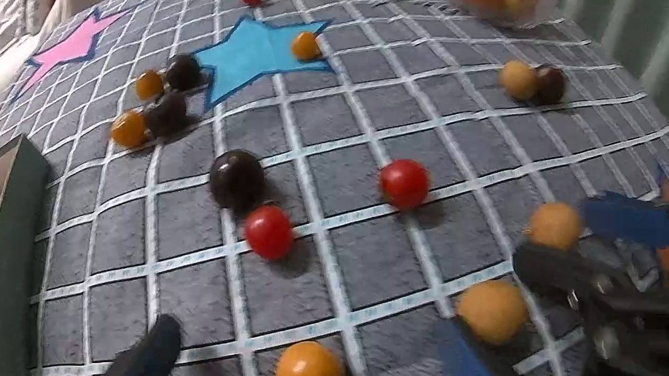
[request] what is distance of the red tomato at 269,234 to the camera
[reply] 12.5 centimeters
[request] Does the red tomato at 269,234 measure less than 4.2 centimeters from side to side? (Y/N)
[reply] Y
